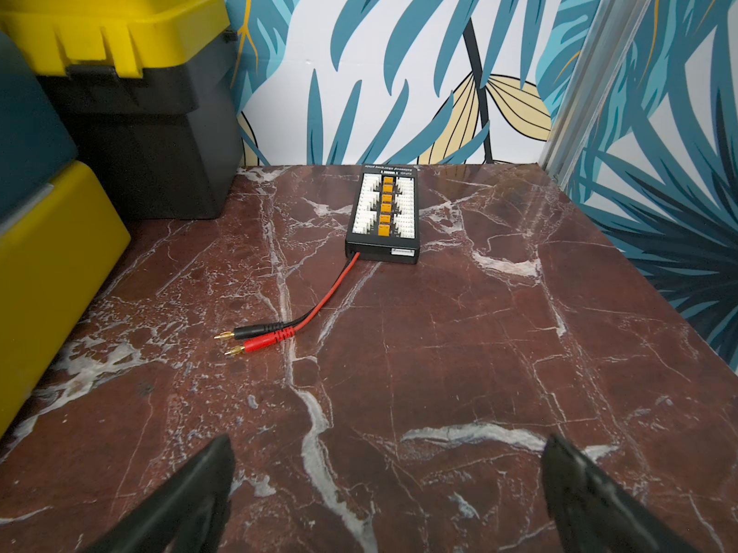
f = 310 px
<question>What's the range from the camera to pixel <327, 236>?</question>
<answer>Its depth is about 12.3 inches.</answer>
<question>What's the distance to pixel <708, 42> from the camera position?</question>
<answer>About 10.4 inches from the camera.</answer>
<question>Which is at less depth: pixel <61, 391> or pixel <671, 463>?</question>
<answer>That would be pixel <671, 463>.</answer>
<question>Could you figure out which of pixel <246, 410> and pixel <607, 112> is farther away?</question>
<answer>Pixel <607, 112> lies farther out.</answer>
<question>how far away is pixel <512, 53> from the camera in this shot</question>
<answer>It's 14.7 inches away.</answer>
